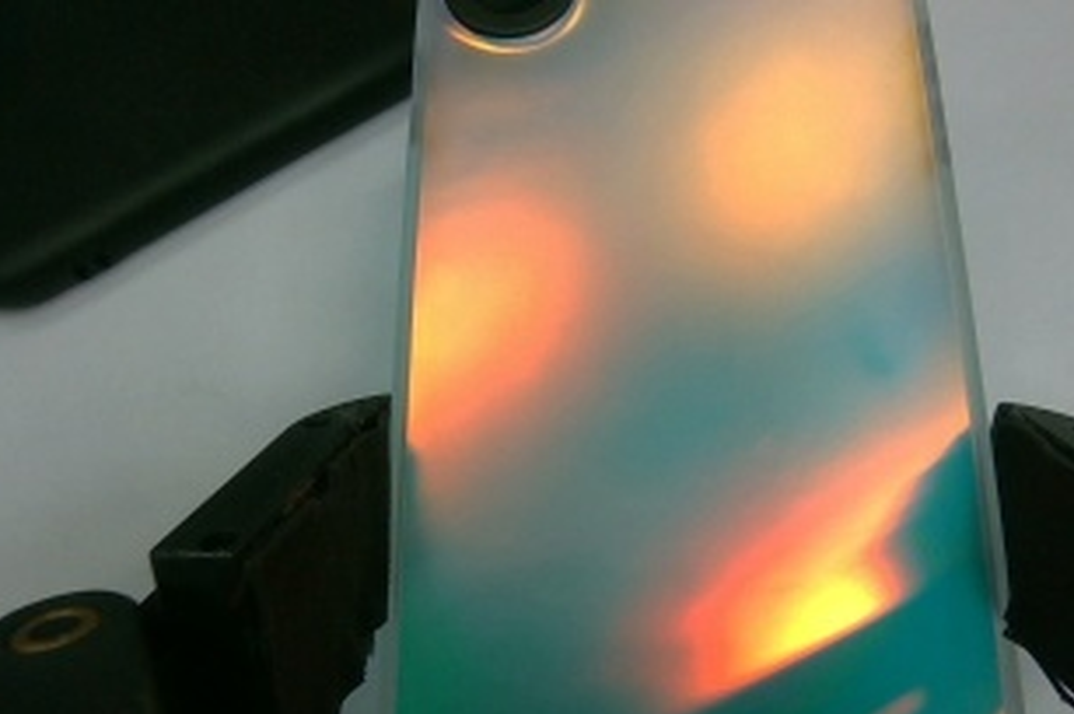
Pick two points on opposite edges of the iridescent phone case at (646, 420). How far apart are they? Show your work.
True size: about 6.4 cm
Opposite edges: (404, 420), (981, 420)
Apparent size = 981 - 404 = 577 px
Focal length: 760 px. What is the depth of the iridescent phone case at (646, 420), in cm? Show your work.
Distance = focal length * true size / apparent size = 760 * 6.4 / 577 = 8.4 cm
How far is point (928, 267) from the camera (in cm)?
8.8
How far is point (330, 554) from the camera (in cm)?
7.2
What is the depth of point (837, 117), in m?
0.09
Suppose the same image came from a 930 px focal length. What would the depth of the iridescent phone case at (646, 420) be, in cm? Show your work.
Distance = focal length * true size / apparent size = 930 * 6.4 / 577 = 10.3 cm
